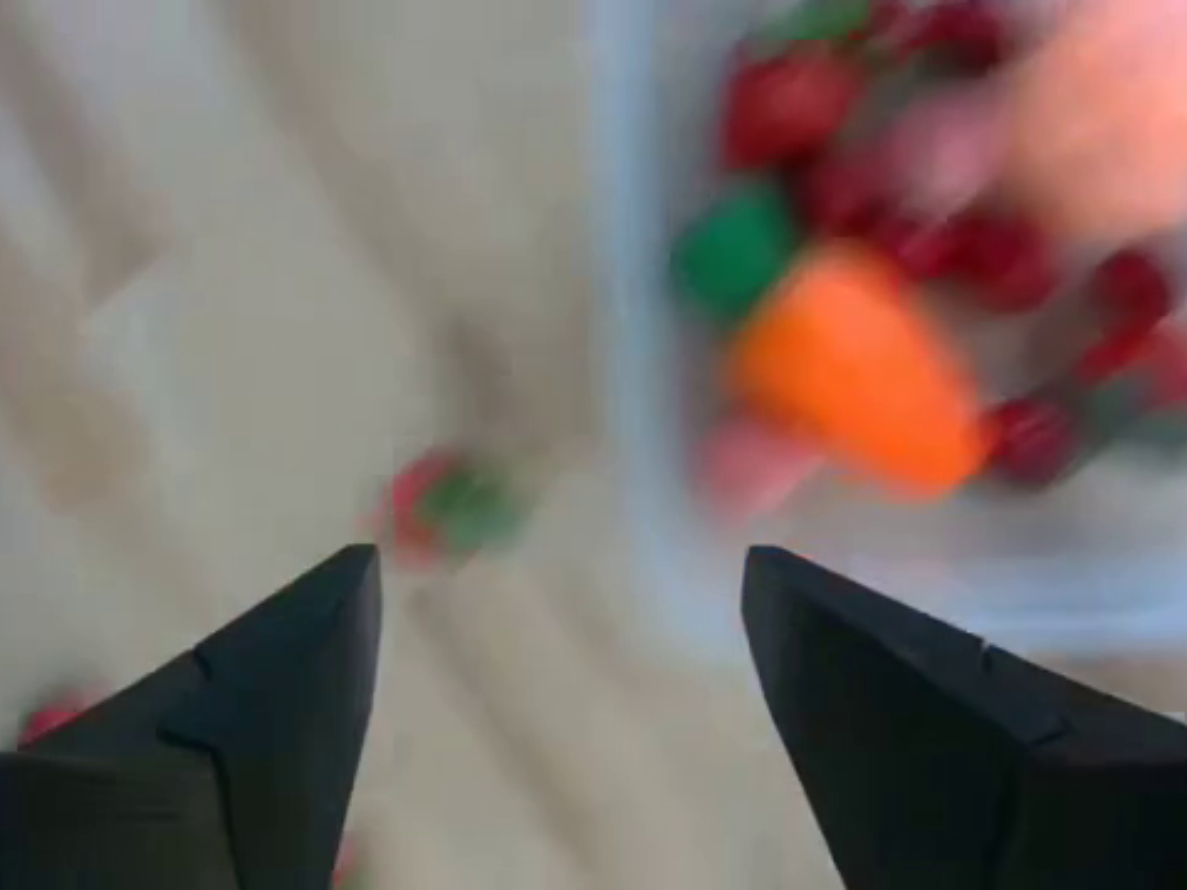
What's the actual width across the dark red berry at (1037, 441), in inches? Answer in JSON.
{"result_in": 0.9}

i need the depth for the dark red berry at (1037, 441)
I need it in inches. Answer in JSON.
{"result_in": 8.4}

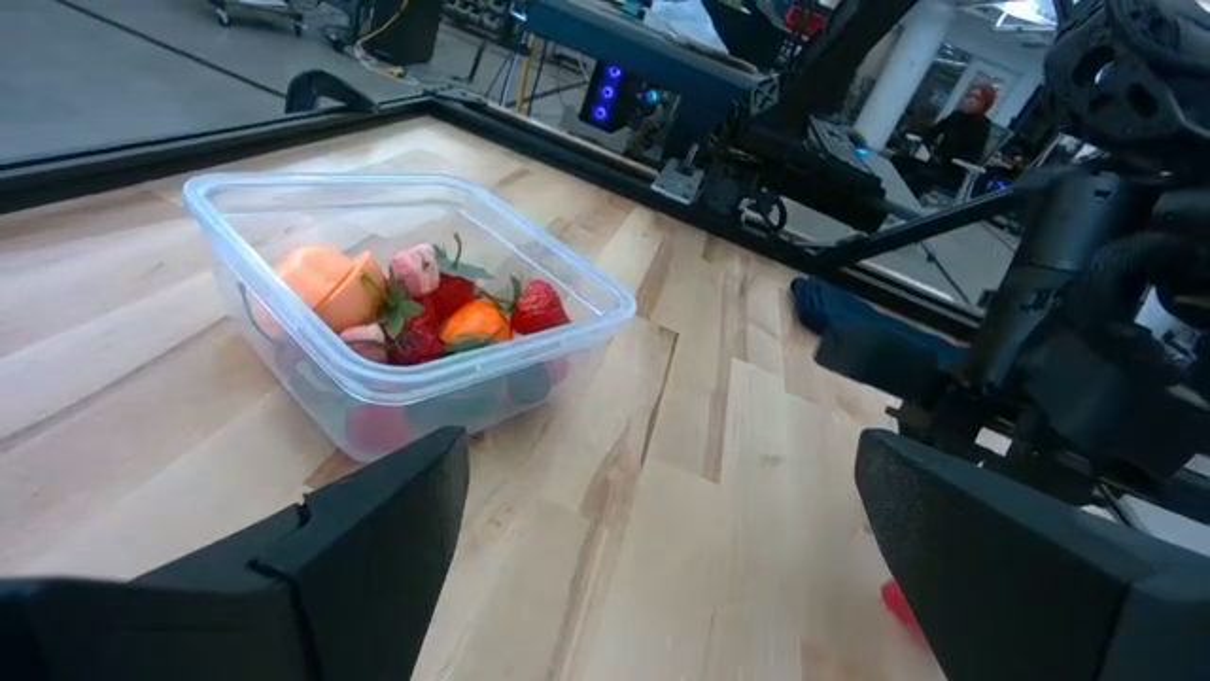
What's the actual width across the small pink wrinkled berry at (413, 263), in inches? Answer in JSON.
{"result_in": 1.0}

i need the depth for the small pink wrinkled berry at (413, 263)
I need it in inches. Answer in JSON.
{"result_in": 13.0}

